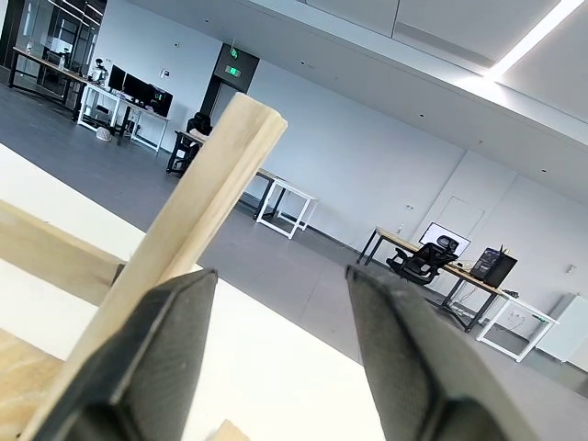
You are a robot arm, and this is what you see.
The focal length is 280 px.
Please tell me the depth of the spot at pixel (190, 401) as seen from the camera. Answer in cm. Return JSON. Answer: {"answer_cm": 8}
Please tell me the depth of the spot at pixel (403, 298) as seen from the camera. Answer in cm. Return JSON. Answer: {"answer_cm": 7}
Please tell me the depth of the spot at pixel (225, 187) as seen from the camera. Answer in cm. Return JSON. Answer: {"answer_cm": 11}
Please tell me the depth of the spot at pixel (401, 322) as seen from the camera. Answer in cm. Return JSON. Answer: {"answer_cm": 6}
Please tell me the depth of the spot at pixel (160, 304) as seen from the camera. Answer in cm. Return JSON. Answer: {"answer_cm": 7}
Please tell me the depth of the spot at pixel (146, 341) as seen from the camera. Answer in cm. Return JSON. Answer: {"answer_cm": 6}
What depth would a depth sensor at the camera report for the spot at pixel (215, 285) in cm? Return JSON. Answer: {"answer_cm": 10}
